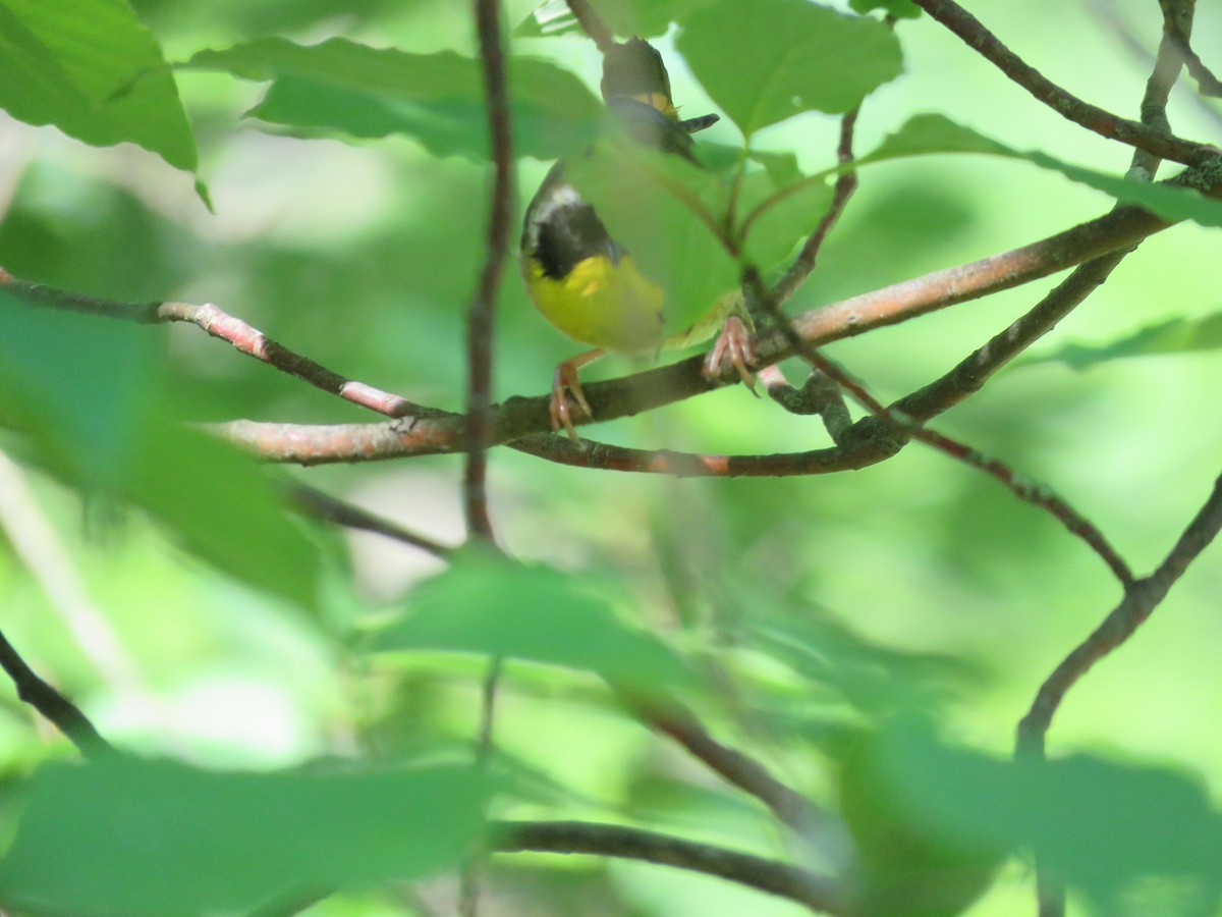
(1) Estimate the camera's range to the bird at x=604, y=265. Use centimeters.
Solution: 45.1 cm
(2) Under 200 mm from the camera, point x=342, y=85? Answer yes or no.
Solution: no
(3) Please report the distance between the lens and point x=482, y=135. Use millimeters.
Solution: 236 mm
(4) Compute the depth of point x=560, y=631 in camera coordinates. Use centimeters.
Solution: 19.0 cm
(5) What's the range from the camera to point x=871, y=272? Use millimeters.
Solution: 575 mm
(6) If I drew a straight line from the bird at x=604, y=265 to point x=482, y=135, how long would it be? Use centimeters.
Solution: 21.6 cm
